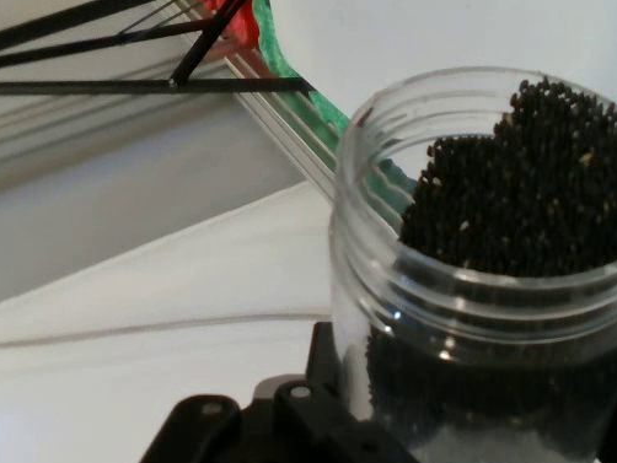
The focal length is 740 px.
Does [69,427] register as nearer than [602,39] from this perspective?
No

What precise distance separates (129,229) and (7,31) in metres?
0.272

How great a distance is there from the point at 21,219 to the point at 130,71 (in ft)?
1.047

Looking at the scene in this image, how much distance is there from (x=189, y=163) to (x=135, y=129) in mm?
117

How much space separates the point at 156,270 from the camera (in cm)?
89.4

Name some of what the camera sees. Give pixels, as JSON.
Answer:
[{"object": "clear jar", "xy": [504, 262]}]

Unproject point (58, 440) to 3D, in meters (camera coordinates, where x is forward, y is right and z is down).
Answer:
(0.733, -0.244, 0.204)

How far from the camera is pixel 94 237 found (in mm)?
948

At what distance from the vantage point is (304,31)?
0.743 metres

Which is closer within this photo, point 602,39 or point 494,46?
point 602,39

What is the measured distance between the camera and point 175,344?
0.806 meters

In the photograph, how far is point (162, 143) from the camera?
42.99 inches

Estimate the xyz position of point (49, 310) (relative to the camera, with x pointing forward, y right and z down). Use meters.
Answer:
(0.859, -0.297, 0.090)

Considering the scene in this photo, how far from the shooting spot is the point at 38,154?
1.057 metres

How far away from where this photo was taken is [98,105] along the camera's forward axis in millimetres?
1090

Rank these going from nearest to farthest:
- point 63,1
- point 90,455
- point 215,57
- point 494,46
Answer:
point 494,46
point 90,455
point 215,57
point 63,1

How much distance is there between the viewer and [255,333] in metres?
0.806

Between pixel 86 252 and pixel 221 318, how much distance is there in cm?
21.9
